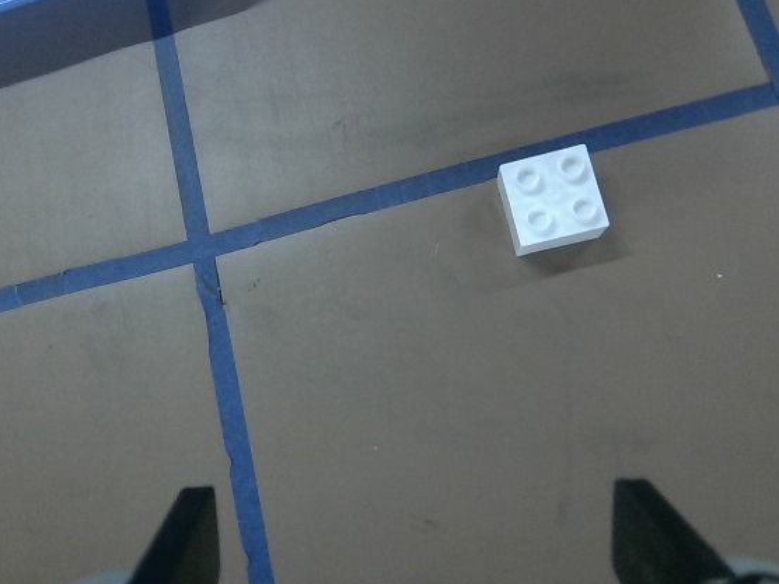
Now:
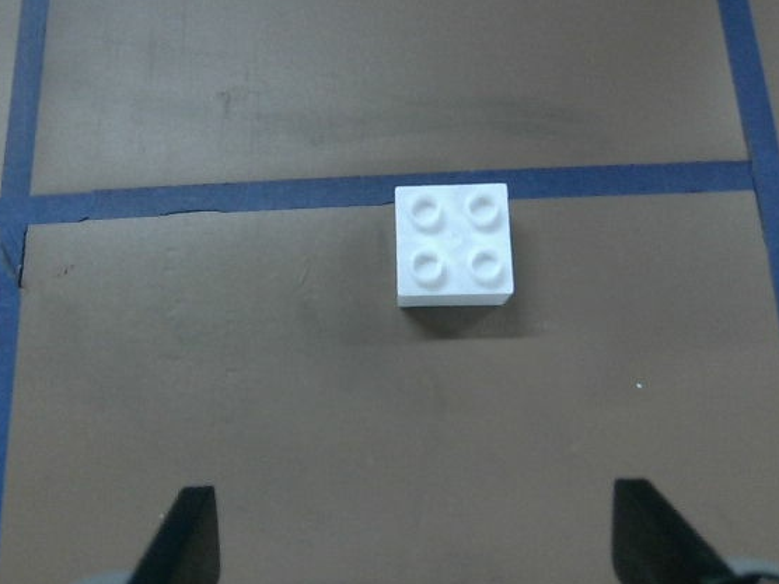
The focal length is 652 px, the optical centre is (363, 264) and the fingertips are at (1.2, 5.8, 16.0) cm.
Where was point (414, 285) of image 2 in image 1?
[533, 236]
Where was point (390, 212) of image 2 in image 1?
[493, 185]
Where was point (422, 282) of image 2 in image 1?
[538, 232]
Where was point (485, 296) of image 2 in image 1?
[588, 232]
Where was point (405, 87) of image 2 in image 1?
[481, 85]
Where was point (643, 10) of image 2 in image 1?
out of view
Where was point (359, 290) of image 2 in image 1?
[483, 250]
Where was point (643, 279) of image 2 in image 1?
[706, 192]
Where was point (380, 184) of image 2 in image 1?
[480, 165]
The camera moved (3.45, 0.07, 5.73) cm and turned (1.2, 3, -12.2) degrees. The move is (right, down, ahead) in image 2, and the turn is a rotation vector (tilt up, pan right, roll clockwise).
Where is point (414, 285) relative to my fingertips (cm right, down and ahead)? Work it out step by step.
In image 1: (533, 236)
Lens distortion: small
With the camera's turn undone = (533, 236) rotated by (-1.2, -3, 12.2) degrees = (498, 282)
Parallax in x = 498 − 414 = 84 px
Pixels from centre = 498 − 363 = 135 px
Depth = (focal length × move right − pixels from centre × move ahead) / parallax = (652 × 3.45 − 135 × 5.73) / 84 = (2249.4 − 773.55) / 84 = 1475.85 / 84 = 17.6 cm
Right of the camera = (x − centre x) × depth / focal length = (414 − 363) × 17.6 / 652 = 1.4 cm
Down from the camera = (y − centre y) × depth / focal length = (285 − 264) × 17.6 / 652 = 0.6 cm
From the fingertips = (right, down, depth) − fingertips = (1.4, 0.6, 17.6) − (1.2, 5.8, 16.0) = (0.2, -5.2, 1.6) cm
Between the fingers? no
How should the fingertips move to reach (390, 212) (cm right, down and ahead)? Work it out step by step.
In image 1: (493, 185)
Lens distortion: small
With the camera's turn undone = (493, 185) rotated by (-1.2, -3, 12.2) degrees = (470, 225)
Parallax in x = 470 − 390 = 80 px
Pixels from centre = 470 − 363 = 107 px
Depth = (focal length × move right − pixels from centre × move ahead) / parallax = (652 × 3.45 − 107 × 5.73) / 80 = (2249.4 − 613.11) / 80 = 1636.29 / 80 = 20.5 cm
Right of the camera = (x − centre x) × depth / focal length = (390 − 363) × 20.5 / 652 = 0.8 cm
Down from the camera = (y − centre y) × depth / focal length = (212 − 264) × 20.5 / 652 = -1.6 cm
From the fingertips = (right, down, depth) − fingertips = (0.8, -1.6, 20.5) − (1.2, 5.8, 16.0) = (-0.4, -7.4, 4.5) cm
Between the fingers? no
